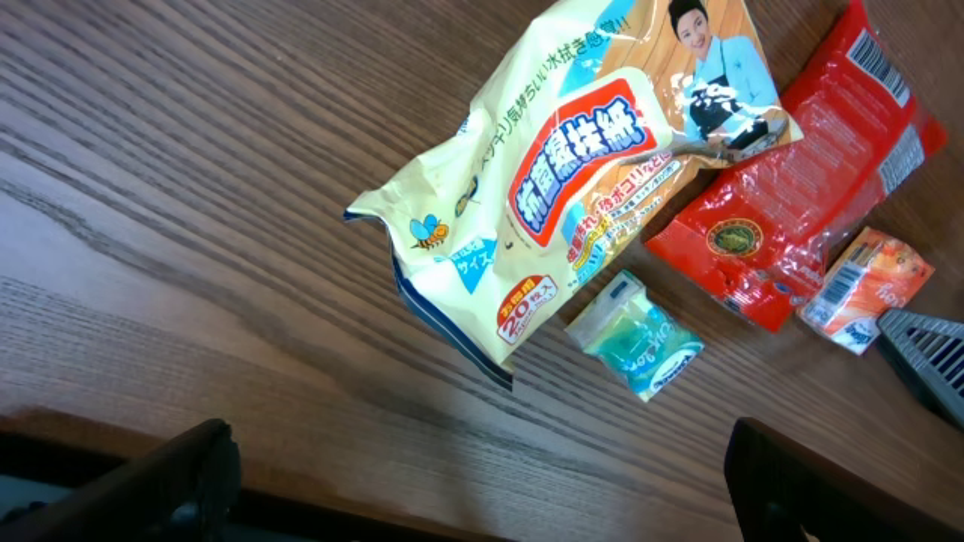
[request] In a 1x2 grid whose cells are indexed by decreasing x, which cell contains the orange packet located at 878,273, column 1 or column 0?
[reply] column 0
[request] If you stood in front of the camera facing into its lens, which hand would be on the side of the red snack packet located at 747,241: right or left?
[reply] left
